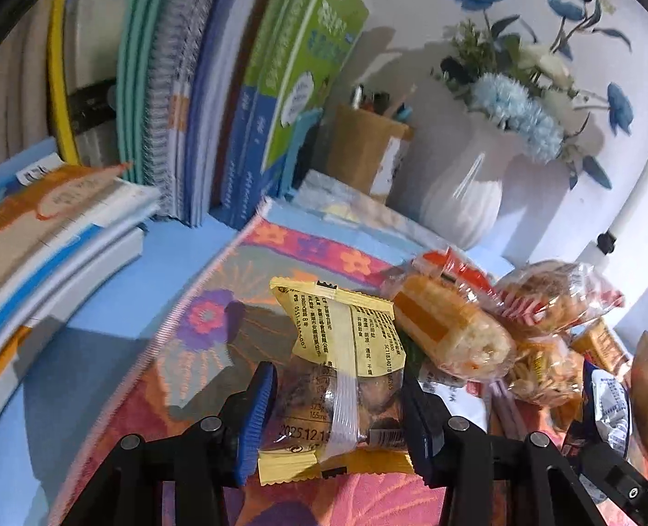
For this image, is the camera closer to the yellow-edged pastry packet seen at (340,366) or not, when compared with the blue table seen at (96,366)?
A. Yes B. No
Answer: A
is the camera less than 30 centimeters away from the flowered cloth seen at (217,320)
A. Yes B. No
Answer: A
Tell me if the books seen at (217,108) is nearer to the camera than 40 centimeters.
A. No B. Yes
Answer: B
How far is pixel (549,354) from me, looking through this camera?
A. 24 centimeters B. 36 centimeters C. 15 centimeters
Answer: C
